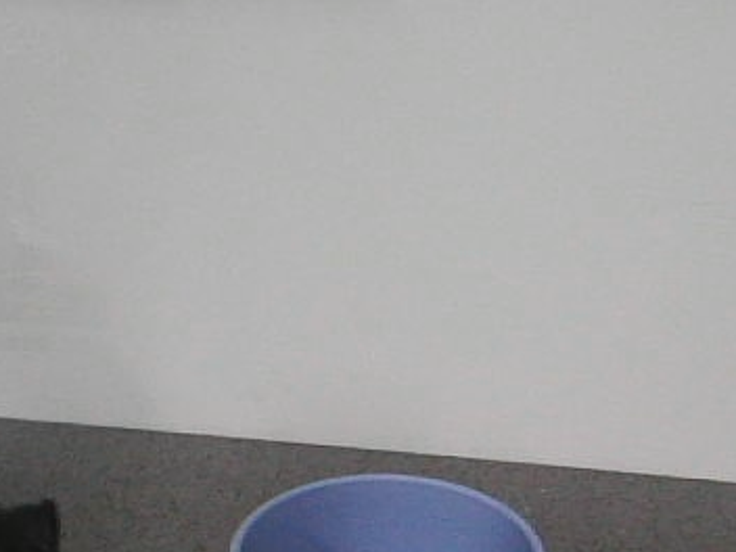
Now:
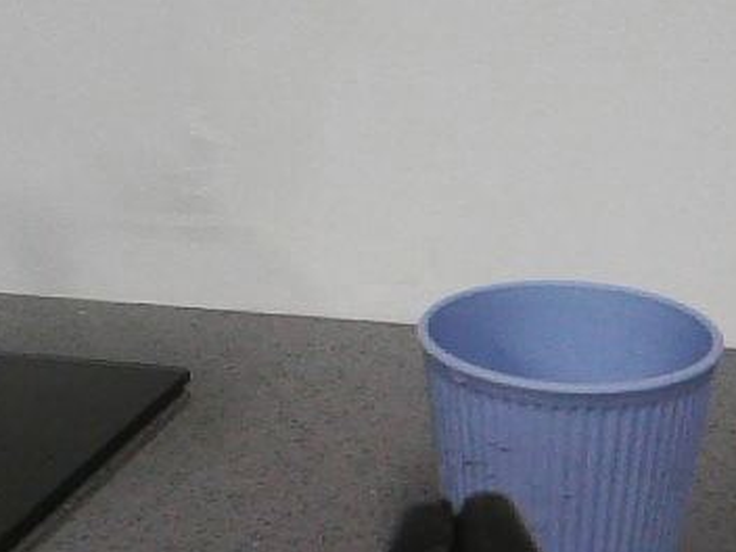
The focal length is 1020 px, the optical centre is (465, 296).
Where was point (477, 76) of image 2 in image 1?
[327, 193]
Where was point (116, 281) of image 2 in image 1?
out of view
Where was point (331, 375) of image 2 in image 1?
[163, 507]
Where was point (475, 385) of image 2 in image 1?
out of view
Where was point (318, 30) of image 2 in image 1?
[161, 139]
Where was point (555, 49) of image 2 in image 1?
[406, 170]
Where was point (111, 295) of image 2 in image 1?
out of view
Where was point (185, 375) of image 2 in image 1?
out of view
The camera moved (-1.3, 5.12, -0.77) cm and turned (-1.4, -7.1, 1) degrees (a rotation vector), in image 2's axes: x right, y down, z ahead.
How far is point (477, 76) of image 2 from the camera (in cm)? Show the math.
Match in image 1: (327, 193)
Lens distortion: small
Corrected for the turn = (327, 193) rotated by (1.4, 7.1, -1) degrees = (452, 170)
Disparity in y = 170 - 76 = 94 px
Pixels from centre = 170 - 296 = -126 px
Depth = (focal length · move down - pixels from centre · move ahead) / disparity = (1020 · 5.12 - (-126) · (-0.77)) / 94 = (5222.4 - 97.02) / 94 = 5125.38 / 94 = 54.5 cm
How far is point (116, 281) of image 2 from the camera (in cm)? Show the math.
Match in image 1: out of view, so can't triangulate
Estimated depth ≈ 61.5 cm
